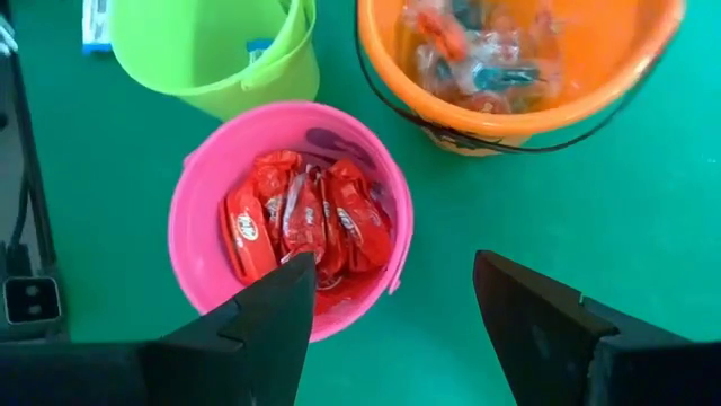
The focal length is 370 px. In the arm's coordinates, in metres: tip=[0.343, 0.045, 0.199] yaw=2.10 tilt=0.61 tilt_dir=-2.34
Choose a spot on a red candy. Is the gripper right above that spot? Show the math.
Red candy: pixel (362, 219)
Where the gripper would land: (427, 282)
Gap right in the image: about -0.042 m
Gap up in the image: about 0.042 m
Image right, in the arm's axes = (cos(yaw), sin(yaw)) = (cos(2.10), sin(2.10)) = (-0.505, 0.863)
Image up, in the arm's axes = (-sin(yaw), cos(yaw)) = (-0.863, -0.505)
Move = gap right * image right + gap up * image up = -0.042 * (-0.505, 0.863) + 0.042 * (-0.863, -0.505) = (-0.015, -0.057) m
Target = tip + move = (0.343, 0.045) + (-0.015, -0.057) = (0.328, -0.012) m
Distance to move = sqrt((-0.015)^2 + (-0.057)^2) = 0.059 m
Lined up (within 0.02 m)? 0.059 >= 0.02, so no
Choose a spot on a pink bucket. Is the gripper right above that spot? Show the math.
Pink bucket: pixel (306, 128)
Where the gripper would land: (427, 282)
Gap right in the image: about -0.075 m
Gap up in the image: about 0.101 m
Image right, in the arm's axes = (cos(yaw), sin(yaw)) = (cos(2.10), sin(2.10)) = (-0.505, 0.863)
Image up, in the arm's axes = (-sin(yaw), cos(yaw)) = (-0.863, -0.505)
Move = gap right * image right + gap up * image up = -0.075 * (-0.505, 0.863) + 0.101 * (-0.863, -0.505) = (-0.049, -0.116) m
Target = tip + move = (0.343, 0.045) + (-0.049, -0.116) = (0.294, -0.071) m
Distance to move = sqrt((-0.049)^2 + (-0.116)^2) = 0.126 m
Lined up (within 0.02 m)? 0.126 >= 0.02, so no
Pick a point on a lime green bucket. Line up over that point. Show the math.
Lime green bucket: pixel (181, 38)
Where the gripper would land: (427, 282)
Gap right in the image: about -0.209 m
Gap up in the image: about 0.211 m
Image right, in the arm's axes = (cos(yaw), sin(yaw)) = (cos(2.10), sin(2.10)) = (-0.505, 0.863)
Image up, in the arm's axes = (-sin(yaw), cos(yaw)) = (-0.863, -0.505)
Move = gap right * image right + gap up * image up = -0.209 * (-0.505, 0.863) + 0.211 * (-0.863, -0.505) = (-0.077, -0.287) m
Target = tip + move = (0.343, 0.045) + (-0.077, -0.287) = (0.266, -0.242) m
Distance to move = sqrt((-0.077)^2 + (-0.287)^2) = 0.297 m
Lined up already (within 0.02 m)? 0.297 >= 0.02, so no
